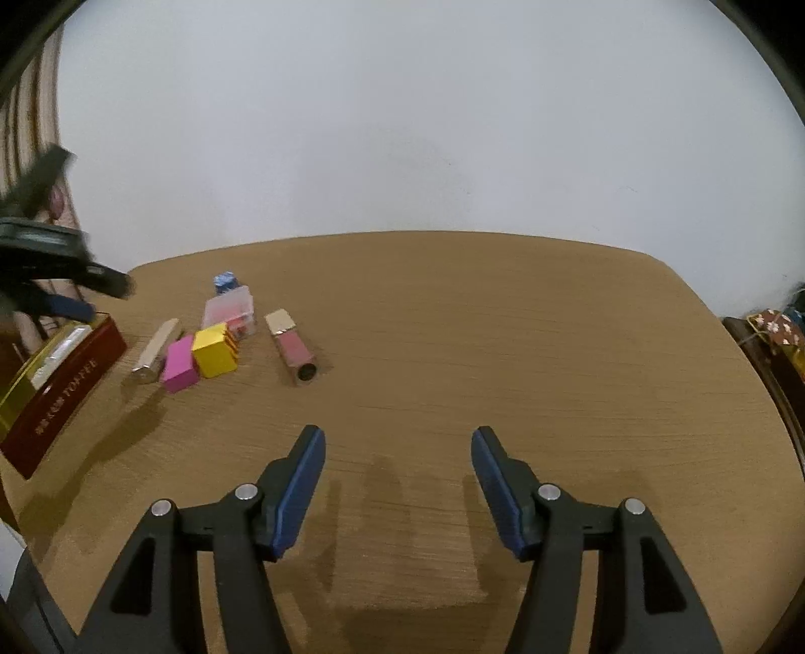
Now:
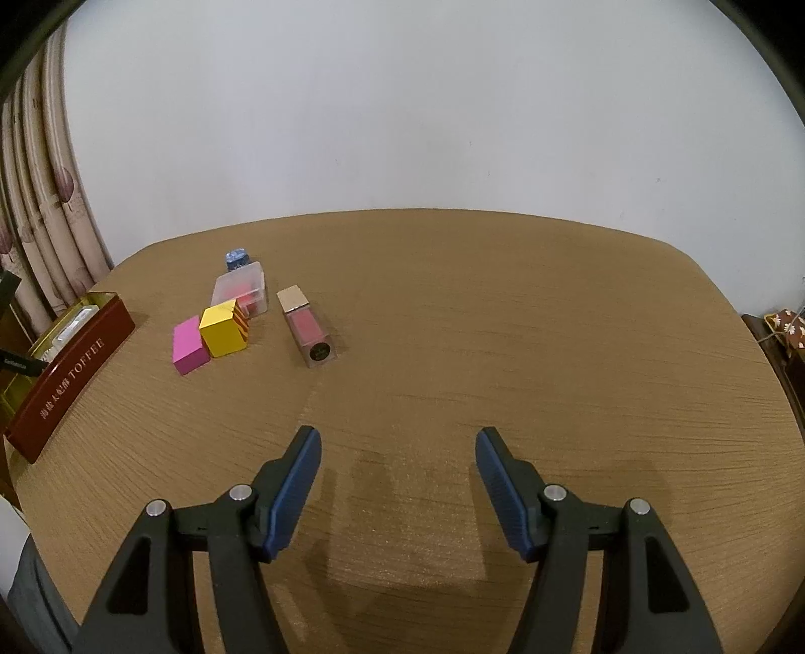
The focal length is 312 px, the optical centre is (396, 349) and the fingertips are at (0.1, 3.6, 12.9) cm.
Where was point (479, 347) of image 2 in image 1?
[458, 361]
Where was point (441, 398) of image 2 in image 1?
[425, 410]
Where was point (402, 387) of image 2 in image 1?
[386, 402]
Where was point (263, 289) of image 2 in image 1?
[252, 312]
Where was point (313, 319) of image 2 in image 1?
[300, 341]
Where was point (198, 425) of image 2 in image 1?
[191, 442]
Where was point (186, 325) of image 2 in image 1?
[178, 347]
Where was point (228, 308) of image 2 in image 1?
[219, 331]
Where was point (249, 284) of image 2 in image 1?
[239, 308]
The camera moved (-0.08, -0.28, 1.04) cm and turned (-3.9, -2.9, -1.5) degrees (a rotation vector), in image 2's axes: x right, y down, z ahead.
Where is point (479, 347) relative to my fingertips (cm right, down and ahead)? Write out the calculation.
Match in image 1: (458, 361)
Lens distortion: small
Corrected for the turn = (458, 361) rotated by (3.9, 2.9, 1.5) degrees = (475, 342)
Disparity in y = 342 - 347 = -5 px, too small to triangulate
Estimated depth ~ 19.6 cm
Right of the camera = (x - centre x) * depth / focal length = (479 - 396) * 19.6 / 312 = 5.2 cm
Down from the camera = (y - centre y) * depth / focal length = (347 - 349) * 19.6 / 312 = -0.1 cm
From the fingertips = (right, down, depth) - fingertips = (5.2, -0.1, 19.6) - (0.1, 3.6, 12.9) = (5.1, -3.7, 6.7) cm
Is that point where the fingertips would close? no
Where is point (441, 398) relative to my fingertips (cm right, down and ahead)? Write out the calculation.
Match in image 1: (425, 410)
Lens distortion: small
Corrected for the turn = (425, 410) rotated by (3.9, 2.9, 1.5) degrees = (439, 389)
Disparity in y = 389 - 398 = -9 px, too small to triangulate
Estimated depth ~ 17.0 cm
Right of the camera = (x - centre x) * depth / focal length = (441 - 396) * 17.0 / 312 = 2.5 cm
Down from the camera = (y - centre y) * depth / focal length = (398 - 349) * 17.0 / 312 = 2.7 cm
From the fingertips = (right, down, depth) - fingertips = (2.5, 2.7, 17.0) - (0.1, 3.6, 12.9) = (2.4, -0.9, 4.1) cm
Is that point where the fingertips would close? no
